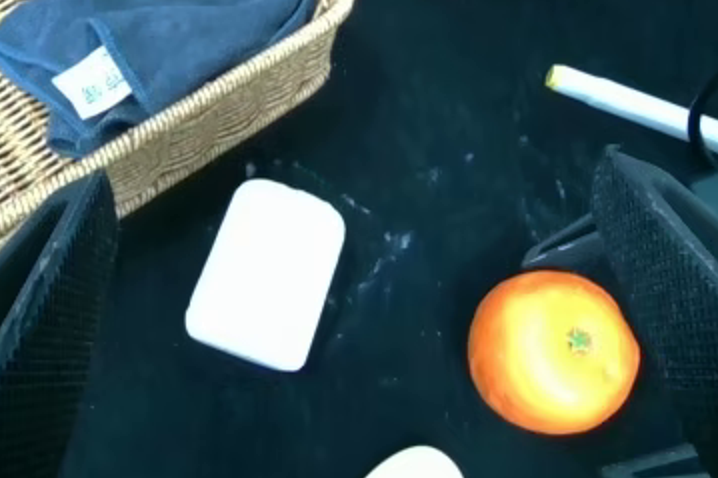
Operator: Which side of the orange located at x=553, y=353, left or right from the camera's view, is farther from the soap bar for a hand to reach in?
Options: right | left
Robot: right
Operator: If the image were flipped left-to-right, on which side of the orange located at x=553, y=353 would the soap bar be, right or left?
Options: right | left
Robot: right
